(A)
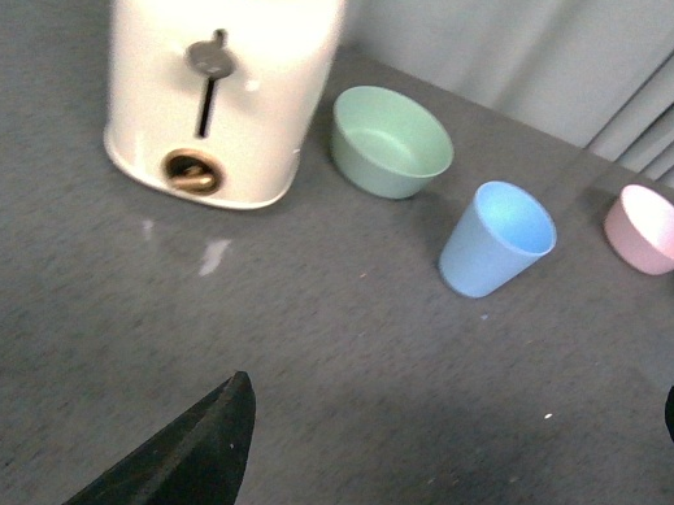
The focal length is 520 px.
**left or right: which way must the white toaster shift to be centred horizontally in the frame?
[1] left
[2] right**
2

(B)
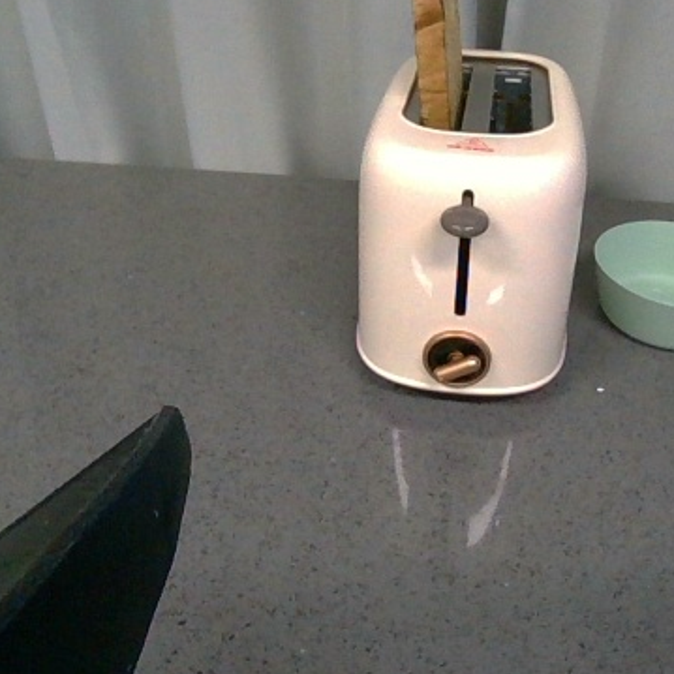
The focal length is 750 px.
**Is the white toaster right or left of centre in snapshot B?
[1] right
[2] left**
1

